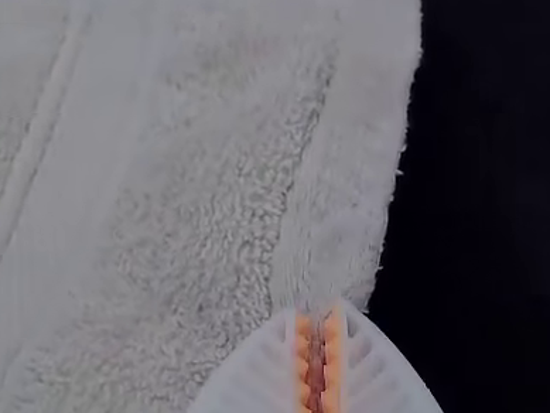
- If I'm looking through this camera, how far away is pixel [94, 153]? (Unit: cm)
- It's 17.2 cm away.
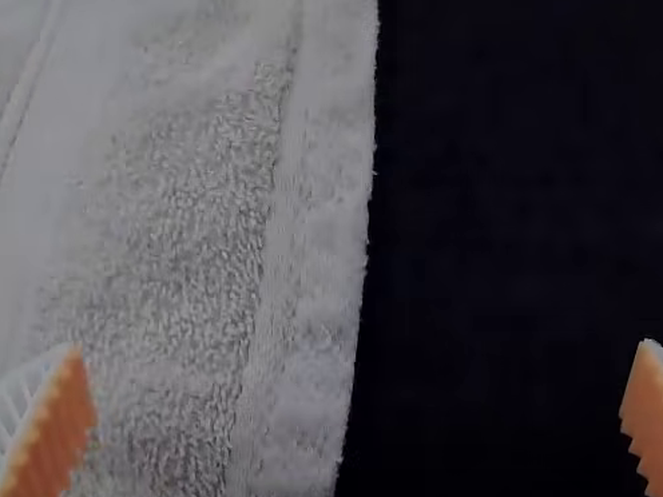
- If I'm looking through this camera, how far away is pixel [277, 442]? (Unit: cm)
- It's 13.0 cm away.
